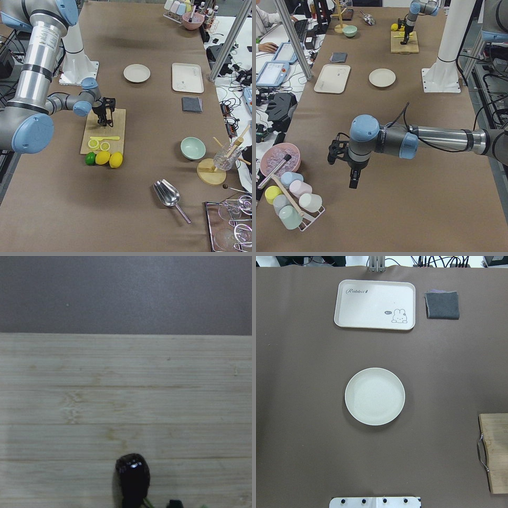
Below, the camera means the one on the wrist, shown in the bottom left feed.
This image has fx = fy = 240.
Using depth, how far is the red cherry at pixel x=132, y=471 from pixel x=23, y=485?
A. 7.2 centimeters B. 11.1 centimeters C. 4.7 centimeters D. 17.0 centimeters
A. 7.2 centimeters
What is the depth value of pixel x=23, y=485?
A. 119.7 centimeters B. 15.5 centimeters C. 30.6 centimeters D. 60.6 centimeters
B. 15.5 centimeters
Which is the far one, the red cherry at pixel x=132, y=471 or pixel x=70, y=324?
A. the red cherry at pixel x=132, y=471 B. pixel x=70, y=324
B. pixel x=70, y=324
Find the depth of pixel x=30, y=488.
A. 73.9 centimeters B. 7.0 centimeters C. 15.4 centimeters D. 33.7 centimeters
C. 15.4 centimeters
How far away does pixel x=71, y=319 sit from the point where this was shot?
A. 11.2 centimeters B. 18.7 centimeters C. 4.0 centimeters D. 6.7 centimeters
B. 18.7 centimeters
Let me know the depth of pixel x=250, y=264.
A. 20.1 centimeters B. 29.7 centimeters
A. 20.1 centimeters
